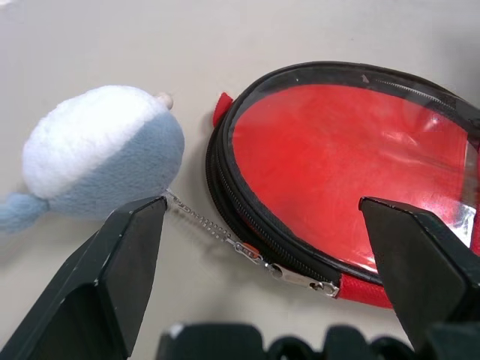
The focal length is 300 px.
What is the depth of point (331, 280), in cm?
13.1
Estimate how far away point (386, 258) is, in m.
0.086
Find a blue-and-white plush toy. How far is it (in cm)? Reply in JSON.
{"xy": [107, 150], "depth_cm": 12.6}
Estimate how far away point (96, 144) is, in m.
0.125
